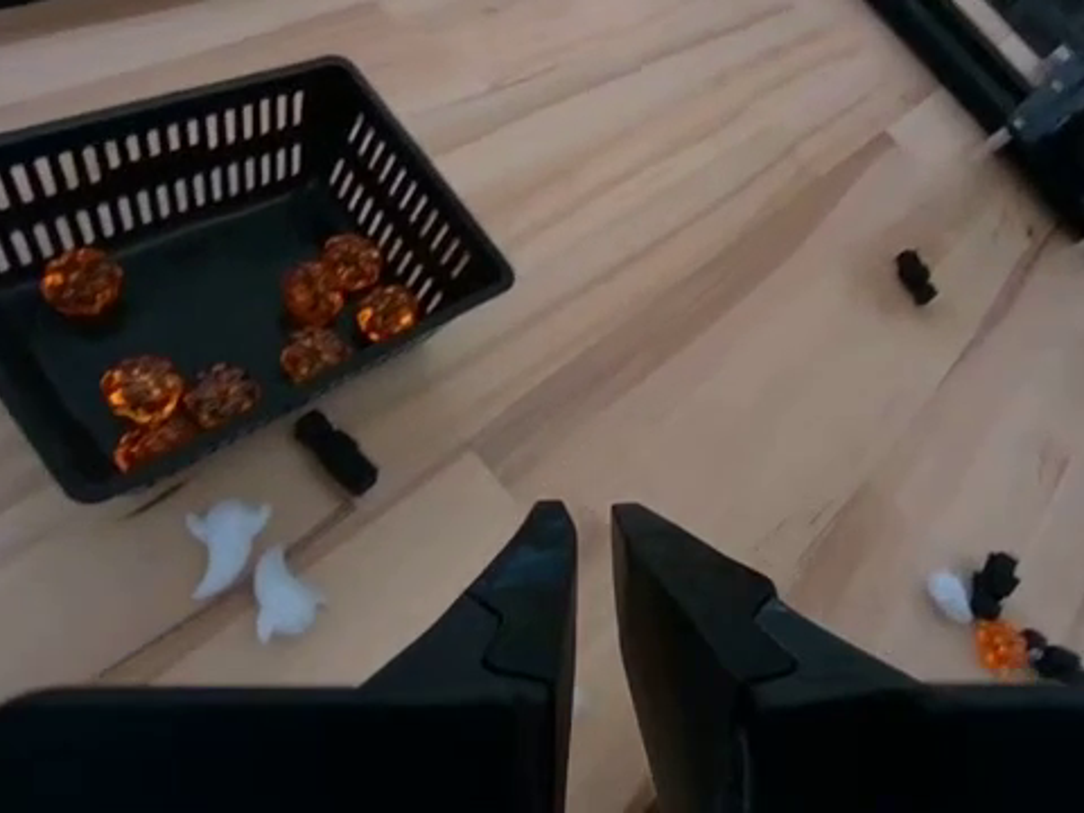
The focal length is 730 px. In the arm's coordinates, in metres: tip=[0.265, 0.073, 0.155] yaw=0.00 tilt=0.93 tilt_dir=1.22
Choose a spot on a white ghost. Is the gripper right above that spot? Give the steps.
White ghost: at (229, 527)
Going straight down, the gripper lands at: (365, 688)
Gap right in the picture ≈ -0.052 m
Gap up in the picture ≈ 0.045 m
Picture right, in the arm's axes = (cos(yaw), sin(yaw)) = (cos(0.00), sin(0.00)) = (1.000, 0.000)
Picture up, in the arm's axes = (-sin(yaw), cos(yaw)) = (0.000, 1.000)
Move = gap right × picture right + gap up × picture up = -0.052 × (1.000, 0.000) + 0.045 × (0.000, 1.000) = (-0.052, 0.045) m
Target = tip + move = (0.265, 0.073) + (-0.052, 0.045) = (0.213, 0.118) m
Length of the move = √((-0.052)² + 0.045²) = 0.069 m
Lined up (within 0.02 m)? 0.069 ≥ 0.02, so no
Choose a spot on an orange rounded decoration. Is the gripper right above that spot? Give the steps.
Orange rounded decoration: at (143, 385)
Going straight down, the gripper lands at: (365, 688)
Gap right in the picture ≈ -0.087 m
Gap up in the picture ≈ 0.087 m
Picture right, in the arm's axes = (cos(yaw), sin(yaw)) = (cos(0.00), sin(0.00)) = (1.000, 0.000)
Picture up, in the arm's axes = (-sin(yaw), cos(yaw)) = (0.000, 1.000)
Move = gap right × picture right + gap up × picture up = -0.087 × (1.000, 0.000) + 0.087 × (0.000, 1.000) = (-0.087, 0.087) m
Target = tip + move = (0.265, 0.073) + (-0.087, 0.087) = (0.178, 0.160) m
Length of the move = √((-0.087)² + 0.087²) = 0.123 m
Lined up (within 0.02 m)? 0.123 ≥ 0.02, so no
